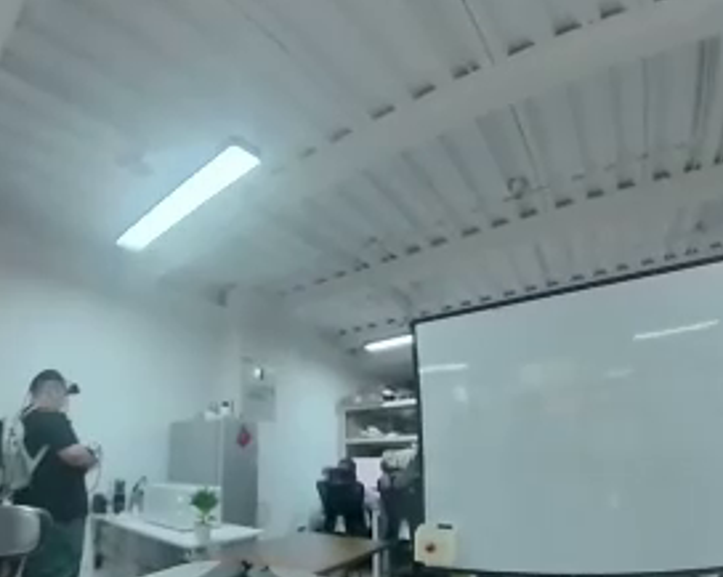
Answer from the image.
the surface at (498, 421) camera distance: 172 cm
farther-by the surface at (221, 408) vs the surface at (591, 113): 86 cm
which nearer the surface at (477, 434) or the surface at (445, 232): the surface at (477, 434)
